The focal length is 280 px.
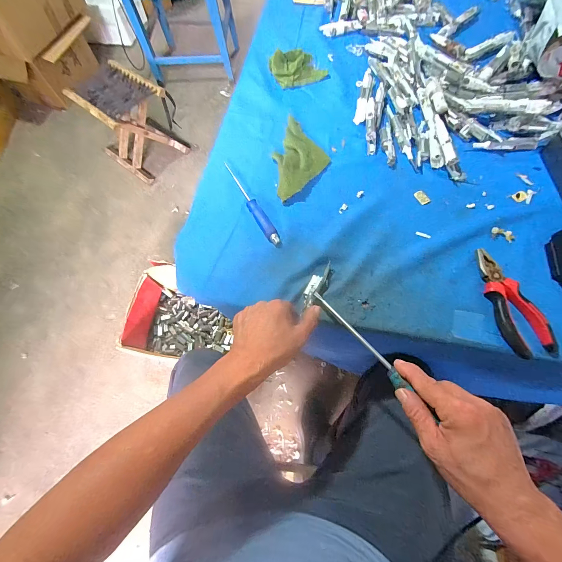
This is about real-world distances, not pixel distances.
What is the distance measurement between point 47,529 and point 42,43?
192.8 cm

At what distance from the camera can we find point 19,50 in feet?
4.166

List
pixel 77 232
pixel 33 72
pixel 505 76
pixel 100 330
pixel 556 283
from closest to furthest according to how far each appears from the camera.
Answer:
pixel 556 283 < pixel 505 76 < pixel 100 330 < pixel 77 232 < pixel 33 72

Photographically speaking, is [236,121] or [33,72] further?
[33,72]

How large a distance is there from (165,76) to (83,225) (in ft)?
3.290

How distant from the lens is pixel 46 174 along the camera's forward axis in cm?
131.1

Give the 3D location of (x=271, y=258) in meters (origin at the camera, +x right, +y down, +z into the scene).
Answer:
(-0.015, -0.035, 0.446)

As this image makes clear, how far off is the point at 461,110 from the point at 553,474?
37.13 inches

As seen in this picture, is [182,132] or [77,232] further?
[182,132]

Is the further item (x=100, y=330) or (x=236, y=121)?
(x=100, y=330)

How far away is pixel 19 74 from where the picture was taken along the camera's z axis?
4.497ft

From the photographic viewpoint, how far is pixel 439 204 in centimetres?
47.0

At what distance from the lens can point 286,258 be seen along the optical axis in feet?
1.451

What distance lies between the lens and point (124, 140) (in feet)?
4.429

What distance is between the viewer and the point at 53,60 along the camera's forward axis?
1.368 metres

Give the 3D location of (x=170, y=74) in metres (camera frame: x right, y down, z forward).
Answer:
(-0.618, -1.158, 1.591)

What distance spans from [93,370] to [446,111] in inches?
49.42

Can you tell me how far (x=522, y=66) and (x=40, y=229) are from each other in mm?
1691

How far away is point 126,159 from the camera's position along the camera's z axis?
1357mm

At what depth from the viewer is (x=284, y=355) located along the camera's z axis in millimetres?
332

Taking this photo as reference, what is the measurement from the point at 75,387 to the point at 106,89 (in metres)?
1.142

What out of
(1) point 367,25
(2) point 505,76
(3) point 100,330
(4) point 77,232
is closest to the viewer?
(2) point 505,76

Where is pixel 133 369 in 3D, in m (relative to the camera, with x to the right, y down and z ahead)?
(-0.539, 0.324, 1.037)
